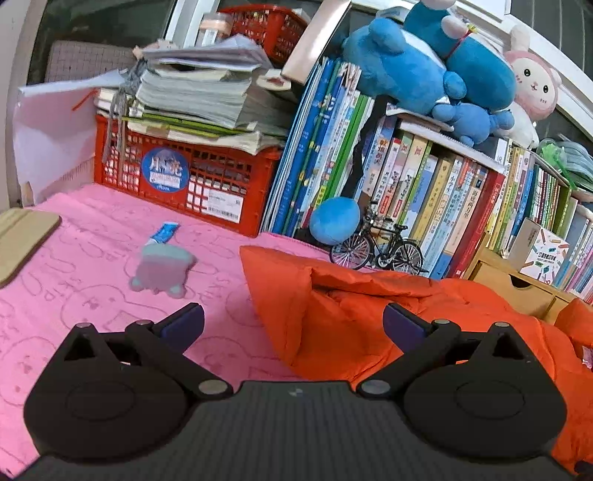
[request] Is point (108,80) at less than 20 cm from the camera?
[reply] Nope
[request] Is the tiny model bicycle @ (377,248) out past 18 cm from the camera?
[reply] Yep
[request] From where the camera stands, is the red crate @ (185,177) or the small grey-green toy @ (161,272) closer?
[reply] The small grey-green toy is closest.
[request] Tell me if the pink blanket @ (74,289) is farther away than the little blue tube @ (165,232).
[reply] Nope
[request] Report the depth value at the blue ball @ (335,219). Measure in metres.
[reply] Around 0.382 m.
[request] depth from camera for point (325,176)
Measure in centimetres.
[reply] About 40.1 cm from the camera.
